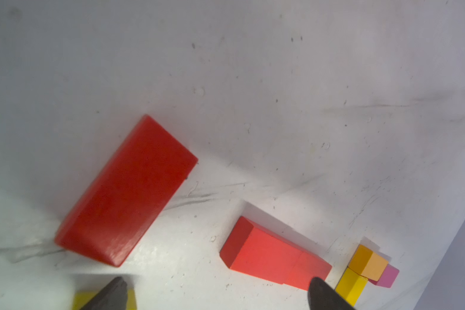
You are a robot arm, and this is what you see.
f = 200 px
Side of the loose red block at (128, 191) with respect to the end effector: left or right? left
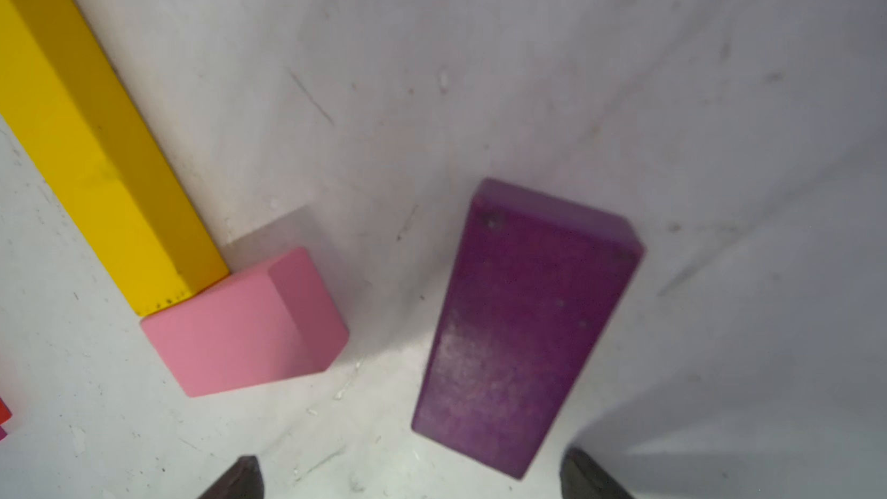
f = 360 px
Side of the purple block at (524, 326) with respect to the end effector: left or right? right
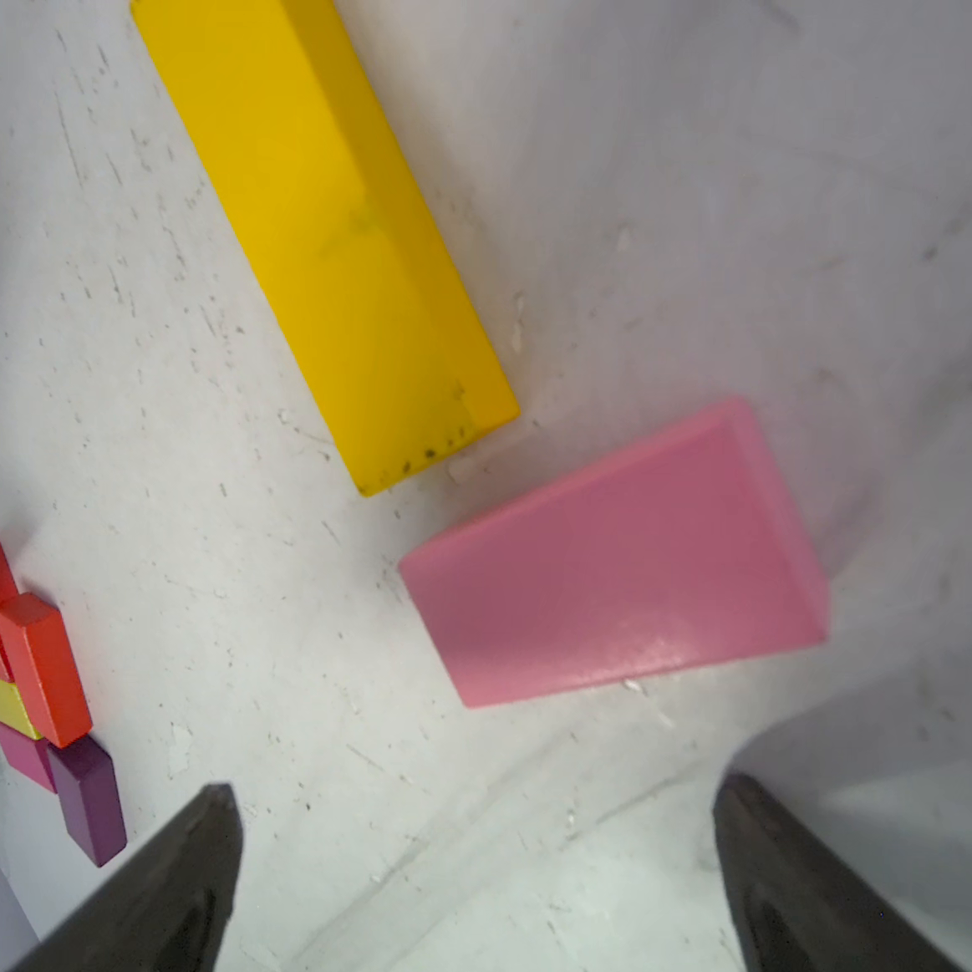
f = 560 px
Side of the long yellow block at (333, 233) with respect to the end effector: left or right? left
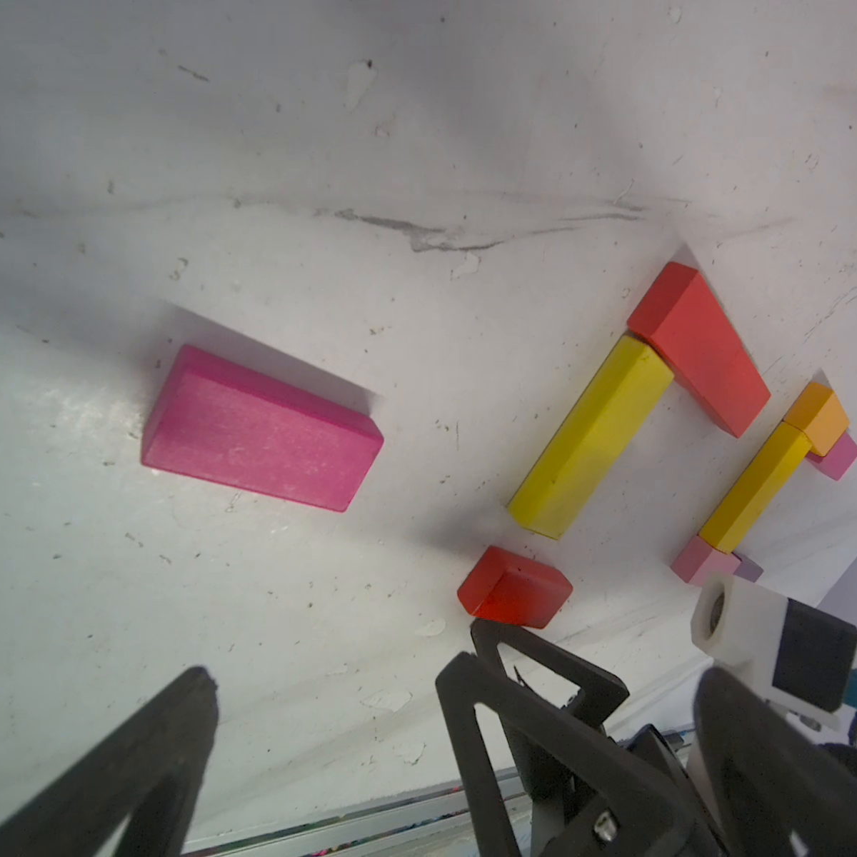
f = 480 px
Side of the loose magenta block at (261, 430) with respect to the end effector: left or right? left
